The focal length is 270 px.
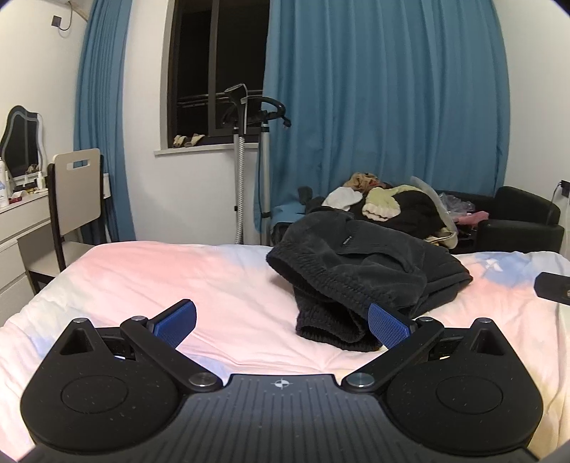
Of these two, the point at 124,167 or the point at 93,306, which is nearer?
the point at 93,306

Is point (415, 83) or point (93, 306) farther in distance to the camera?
point (415, 83)

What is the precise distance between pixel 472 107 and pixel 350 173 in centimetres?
100.8

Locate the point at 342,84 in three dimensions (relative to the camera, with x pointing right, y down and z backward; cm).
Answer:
(35.2, -88.1, -131.2)

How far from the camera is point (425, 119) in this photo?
1337mm

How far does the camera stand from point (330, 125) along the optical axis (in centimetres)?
138.4

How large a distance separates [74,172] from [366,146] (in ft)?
4.954

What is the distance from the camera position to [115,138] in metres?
1.441

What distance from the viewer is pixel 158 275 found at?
0.500 meters

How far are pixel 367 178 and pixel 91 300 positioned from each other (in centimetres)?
134.8

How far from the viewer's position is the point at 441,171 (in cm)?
145.6

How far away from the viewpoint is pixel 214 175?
5.219 ft

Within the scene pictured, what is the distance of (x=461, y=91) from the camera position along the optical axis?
4.038 ft

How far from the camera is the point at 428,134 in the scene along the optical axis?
1.362 meters

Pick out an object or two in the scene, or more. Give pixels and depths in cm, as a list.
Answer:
- garment steamer [246, 118]: 113.8 cm
- dark trousers [356, 271]: 40.2 cm
- bed [150, 285]: 46.7 cm

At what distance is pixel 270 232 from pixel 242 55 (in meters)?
1.149

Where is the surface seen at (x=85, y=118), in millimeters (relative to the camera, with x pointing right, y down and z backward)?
(-1345, -833, -1332)
